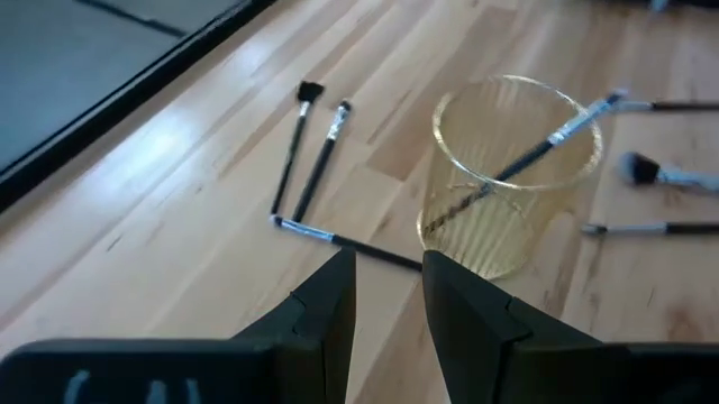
Ranking the spot at (299, 18) and the spot at (364, 93) by distance from the camera, which comes out farther?
=> The spot at (299, 18), I'd say.
Ranking the spot at (679, 63) and the spot at (100, 287) by distance from the camera, which comes out farther?
=> The spot at (679, 63), I'd say.
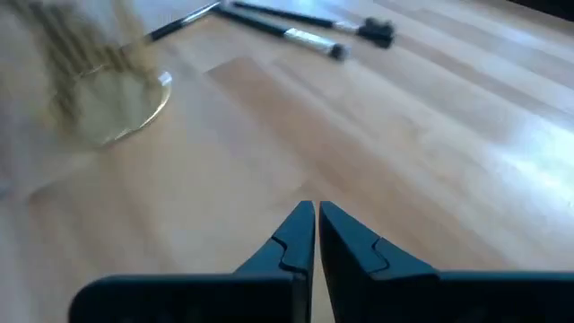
Ranking the spot at (333, 214) and the spot at (185, 28) by distance from the camera, which comes out farther?
=> The spot at (185, 28), I'd say.
Ranking the spot at (216, 35) and the spot at (148, 185) by distance from the camera, which comes out farther?
=> The spot at (216, 35), I'd say.
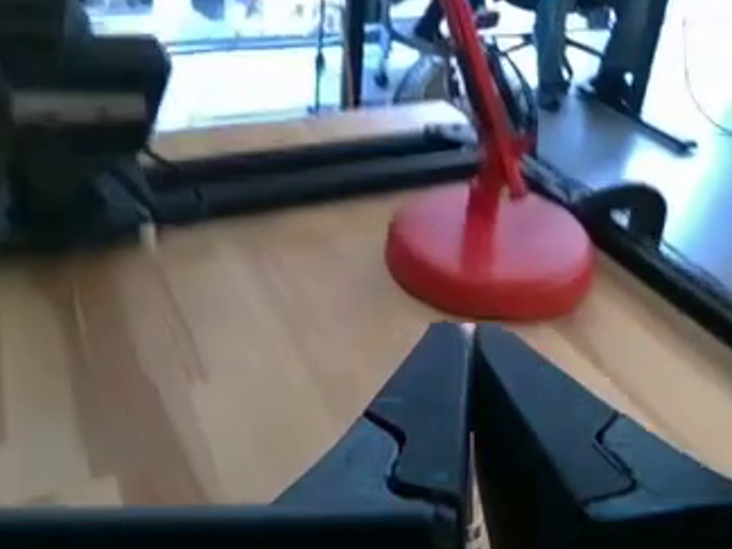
Ranking the spot at (123, 159) and the spot at (647, 120) by distance from the camera, which comes out farther?
=> The spot at (647, 120), I'd say.
Ranking the spot at (349, 398) and the spot at (708, 238) by distance from the camera, which comes out farther?
=> The spot at (708, 238), I'd say.
